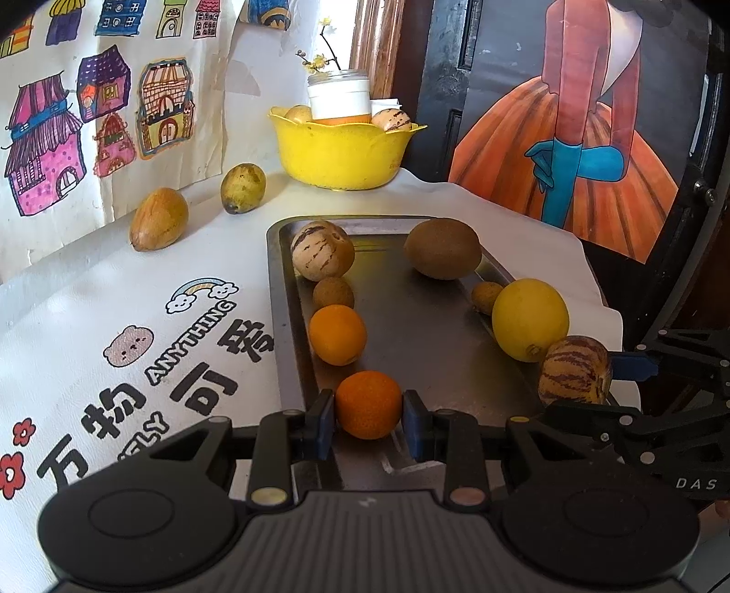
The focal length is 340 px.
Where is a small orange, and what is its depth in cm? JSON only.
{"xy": [369, 404], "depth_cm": 14.0}
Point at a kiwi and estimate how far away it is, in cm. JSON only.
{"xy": [443, 247], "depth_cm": 26.6}
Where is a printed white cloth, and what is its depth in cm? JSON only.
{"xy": [137, 319], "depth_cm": 20.3}
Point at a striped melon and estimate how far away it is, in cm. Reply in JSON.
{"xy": [322, 251], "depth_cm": 23.7}
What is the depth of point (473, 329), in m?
0.243
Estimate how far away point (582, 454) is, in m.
0.068
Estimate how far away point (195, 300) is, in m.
0.227
